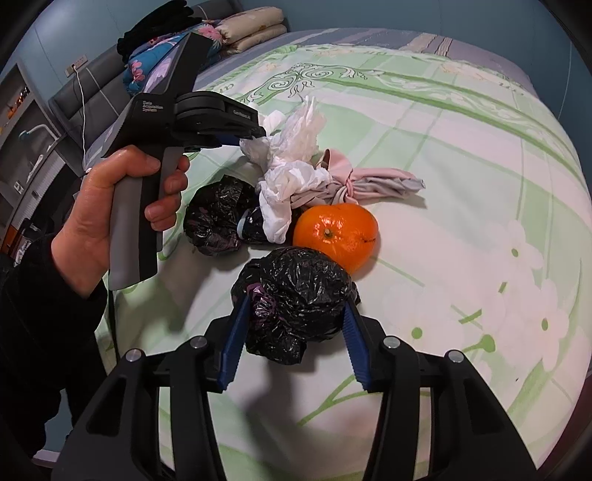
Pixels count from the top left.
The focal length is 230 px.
Report the depth value at the spot at <232, 64>. -> Approx. 88.2 centimeters
What is the depth value of the spot at <164, 79>? -> Approx. 11.9 centimeters
Along the viewing direction, how far away is the spot at <225, 299>? -> Approx. 16.9 centimeters
So how far away from us is the spot at <312, 77> in this picture? -> Approx. 38.2 centimeters
Which one is more distant from the lens: the spot at <149, 307> or the spot at <281, 373>? -> The spot at <149, 307>
The spot at <225, 299> to the spot at <149, 307>, how far? -> Approx. 9.4 centimeters
